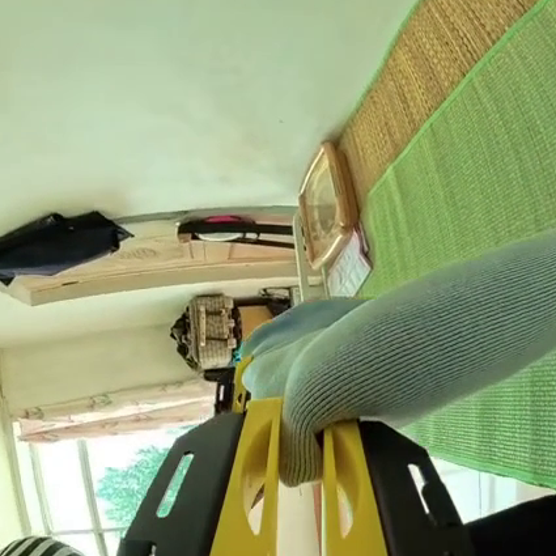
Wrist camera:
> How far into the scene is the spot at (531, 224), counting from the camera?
about 54.6 cm
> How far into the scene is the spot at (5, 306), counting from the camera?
about 254.1 cm
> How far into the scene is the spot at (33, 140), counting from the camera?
about 110.7 cm
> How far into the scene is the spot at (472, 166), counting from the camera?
about 68.9 cm
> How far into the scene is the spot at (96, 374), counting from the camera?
about 355.7 cm
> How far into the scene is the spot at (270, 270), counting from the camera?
about 300.3 cm
